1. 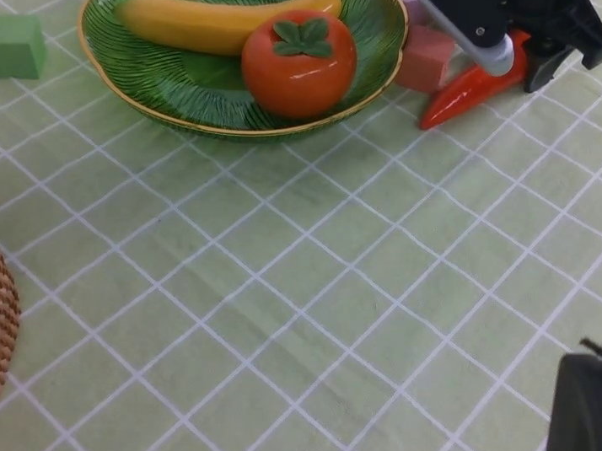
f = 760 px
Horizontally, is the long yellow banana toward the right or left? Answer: left
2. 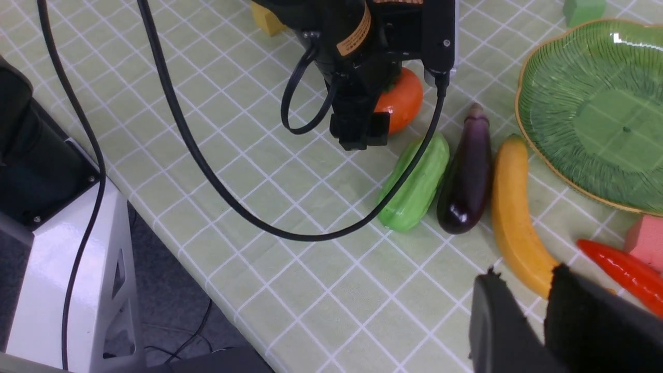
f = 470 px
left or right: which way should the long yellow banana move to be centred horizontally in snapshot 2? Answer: left
